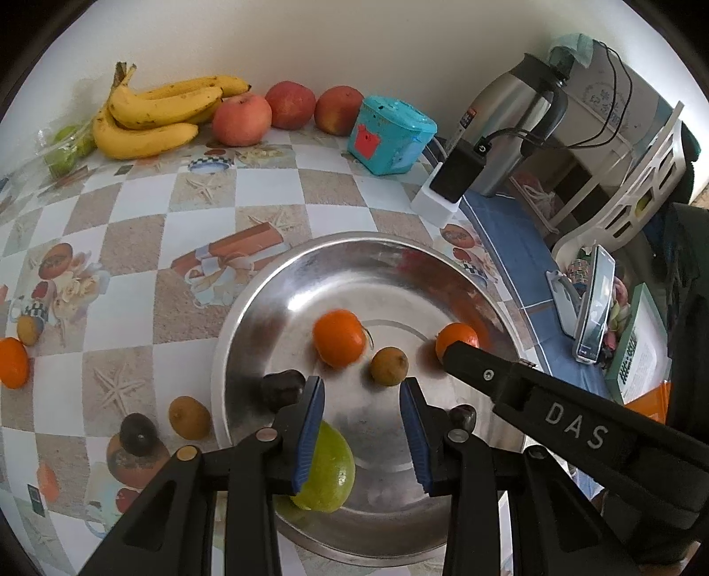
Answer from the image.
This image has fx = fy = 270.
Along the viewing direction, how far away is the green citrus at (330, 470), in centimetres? 12.0cm
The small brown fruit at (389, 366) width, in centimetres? 2.7cm
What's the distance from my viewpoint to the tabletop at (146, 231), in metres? 0.175m
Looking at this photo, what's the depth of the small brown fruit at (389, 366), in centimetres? 17.3cm
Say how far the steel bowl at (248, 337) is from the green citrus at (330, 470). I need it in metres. 0.088m
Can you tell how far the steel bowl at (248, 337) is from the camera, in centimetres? 15.2cm
